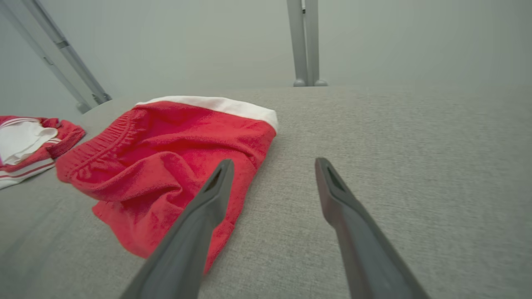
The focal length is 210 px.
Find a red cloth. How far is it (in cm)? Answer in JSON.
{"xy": [39, 162], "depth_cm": 30.9}
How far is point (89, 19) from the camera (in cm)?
73.3
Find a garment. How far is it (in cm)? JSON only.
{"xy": [143, 166], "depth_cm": 16.1}
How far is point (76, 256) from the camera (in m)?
0.196
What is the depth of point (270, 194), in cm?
19.7
